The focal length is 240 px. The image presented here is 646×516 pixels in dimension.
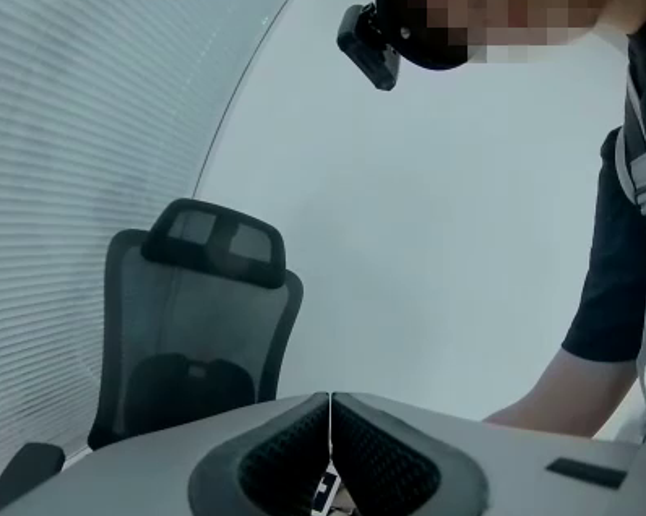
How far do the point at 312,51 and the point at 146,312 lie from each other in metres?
1.085

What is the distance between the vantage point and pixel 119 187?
51.1cm

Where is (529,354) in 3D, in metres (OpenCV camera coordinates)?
(0.782, 0.356, 0.715)

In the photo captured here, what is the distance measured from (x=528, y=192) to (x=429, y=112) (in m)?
0.465

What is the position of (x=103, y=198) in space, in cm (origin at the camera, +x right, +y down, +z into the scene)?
(-53.6, -15.2, 47.7)

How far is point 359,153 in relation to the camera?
80.3cm

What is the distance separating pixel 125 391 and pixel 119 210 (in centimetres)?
45.6

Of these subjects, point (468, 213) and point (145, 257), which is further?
point (468, 213)

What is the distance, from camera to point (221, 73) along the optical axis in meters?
0.646

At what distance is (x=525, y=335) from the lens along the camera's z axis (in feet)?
2.366

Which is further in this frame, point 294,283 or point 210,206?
point 294,283

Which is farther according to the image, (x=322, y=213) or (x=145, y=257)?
(x=322, y=213)

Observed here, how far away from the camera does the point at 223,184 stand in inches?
33.86

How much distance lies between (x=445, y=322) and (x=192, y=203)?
84.3 cm

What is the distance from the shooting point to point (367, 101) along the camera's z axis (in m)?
0.802

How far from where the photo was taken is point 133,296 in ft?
1.659

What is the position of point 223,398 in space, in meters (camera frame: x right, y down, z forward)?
(-0.264, 0.366, 0.559)

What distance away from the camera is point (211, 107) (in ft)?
2.249

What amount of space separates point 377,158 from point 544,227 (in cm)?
67.6

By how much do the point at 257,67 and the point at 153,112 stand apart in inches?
19.26

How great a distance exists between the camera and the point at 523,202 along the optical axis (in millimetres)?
733
